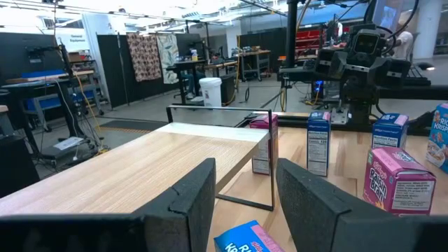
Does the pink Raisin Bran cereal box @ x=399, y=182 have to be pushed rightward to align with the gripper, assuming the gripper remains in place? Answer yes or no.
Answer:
no
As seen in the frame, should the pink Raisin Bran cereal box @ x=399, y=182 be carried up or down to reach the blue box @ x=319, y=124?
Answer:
up
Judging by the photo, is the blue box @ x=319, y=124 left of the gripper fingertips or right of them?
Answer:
right
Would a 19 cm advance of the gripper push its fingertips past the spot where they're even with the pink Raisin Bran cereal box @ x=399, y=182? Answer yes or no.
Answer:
yes
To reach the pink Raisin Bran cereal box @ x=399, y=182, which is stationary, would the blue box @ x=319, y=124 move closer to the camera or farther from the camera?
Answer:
closer
